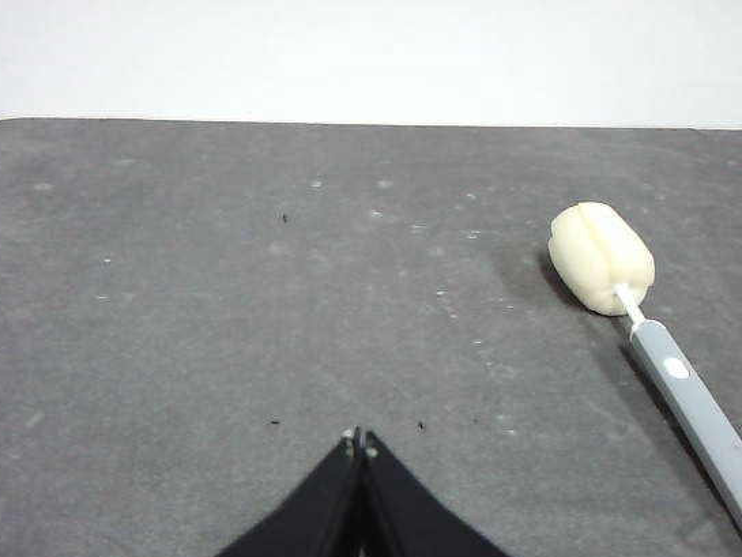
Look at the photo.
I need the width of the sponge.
around 53mm

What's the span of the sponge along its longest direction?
around 81mm

